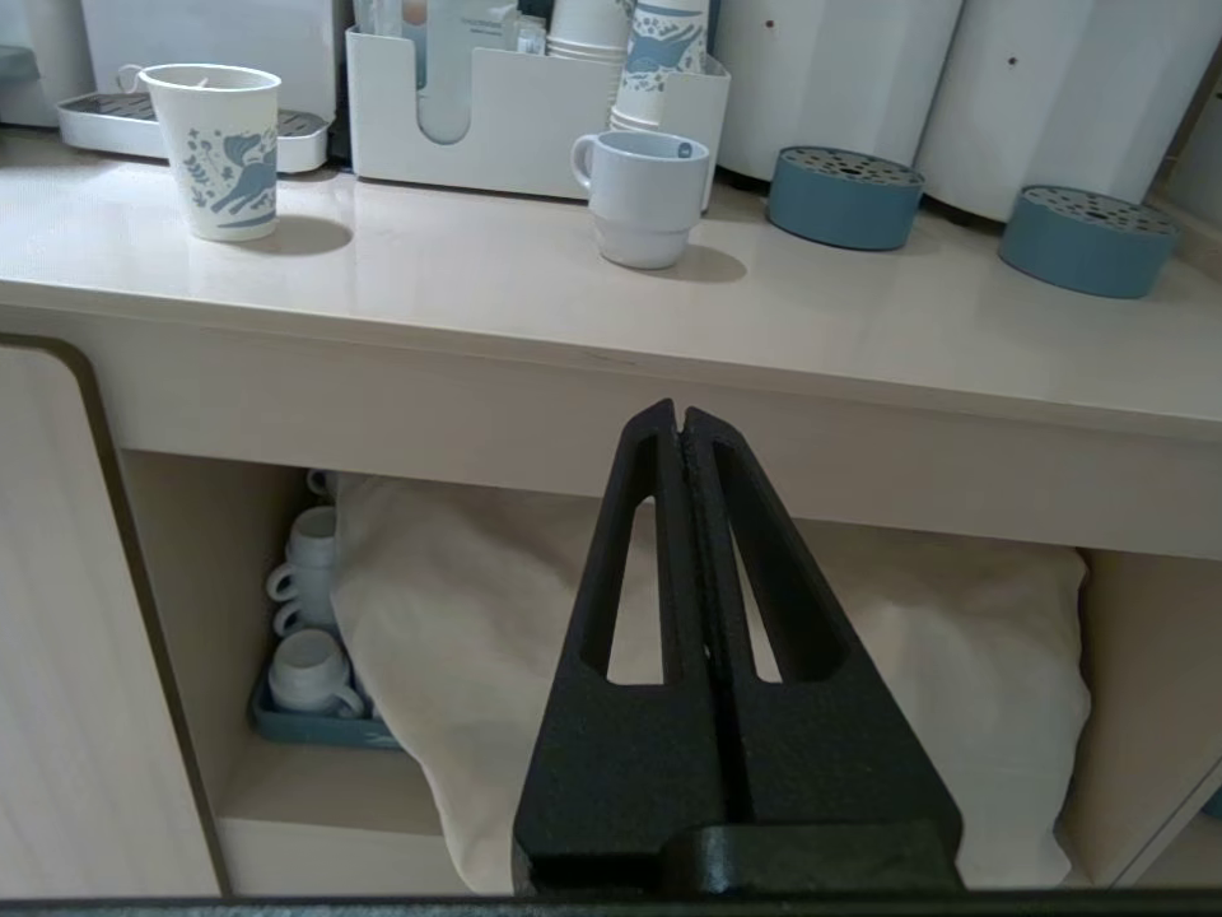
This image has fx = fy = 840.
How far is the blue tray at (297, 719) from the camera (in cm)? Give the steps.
Physical span ~ 11.9 cm
Edges: (251, 701), (371, 748)
Apparent span = sqrt((371 - 251)**2 + (748 - 701)**2) = 129 px
Depth = focal length * physical span / apparent span = 840 * 11.9 / 129 = 77.5 cm
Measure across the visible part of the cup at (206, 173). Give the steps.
Physical span ~ 10.6 cm
Edges: (205, 238), (209, 65)
Apparent span = sqrt((209 - 205)**2 + (238 - 65)**2) = 173 px
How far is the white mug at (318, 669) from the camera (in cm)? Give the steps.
Physical span ~ 7.3 cm
Edges: (313, 712), (324, 632)
Apparent span = sqrt((324 - 313)**2 + (712 - 632)**2) = 81 px
Depth = focal length * physical span / apparent span = 840 * 7.3 / 81 = 75.7 cm
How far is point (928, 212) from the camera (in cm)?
77.1
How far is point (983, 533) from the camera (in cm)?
52.7
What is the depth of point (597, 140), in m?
0.535
